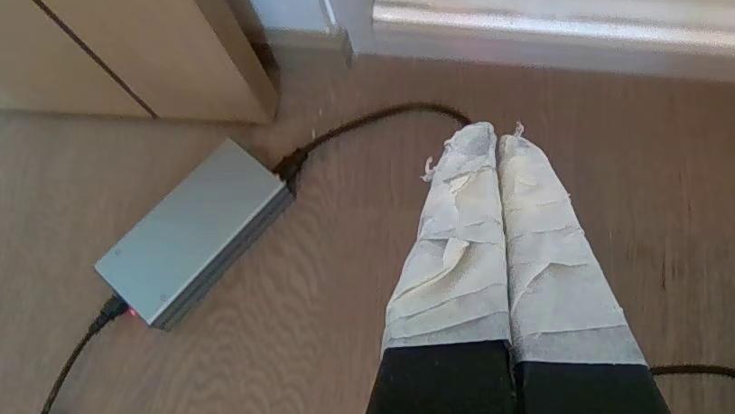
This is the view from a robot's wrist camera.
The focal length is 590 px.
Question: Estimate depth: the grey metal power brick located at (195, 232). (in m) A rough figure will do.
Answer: Around 0.67 m.

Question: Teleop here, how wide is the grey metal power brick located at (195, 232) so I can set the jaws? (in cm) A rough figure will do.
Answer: Around 11 cm.

